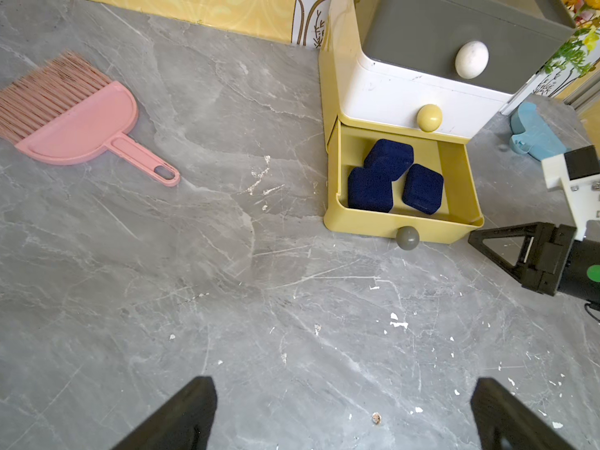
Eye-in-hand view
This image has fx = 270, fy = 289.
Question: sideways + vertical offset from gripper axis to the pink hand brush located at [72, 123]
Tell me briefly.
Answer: Translate 29.7 centimeters to the left and 5.7 centimeters up.

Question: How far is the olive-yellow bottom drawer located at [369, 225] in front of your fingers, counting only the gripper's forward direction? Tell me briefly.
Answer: About 24.8 centimeters, forward only.

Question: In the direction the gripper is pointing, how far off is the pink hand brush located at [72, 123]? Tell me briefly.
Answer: Around 26.3 centimeters to go.

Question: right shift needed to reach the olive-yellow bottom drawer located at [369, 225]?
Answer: Yes.

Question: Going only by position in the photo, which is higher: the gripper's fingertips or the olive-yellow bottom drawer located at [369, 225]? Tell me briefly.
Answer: The olive-yellow bottom drawer located at [369, 225] is higher in the photo.

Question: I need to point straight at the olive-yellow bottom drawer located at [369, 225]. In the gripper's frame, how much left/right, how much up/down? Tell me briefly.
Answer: You'd move 3.8 centimeters to the right and 5.3 centimeters down.

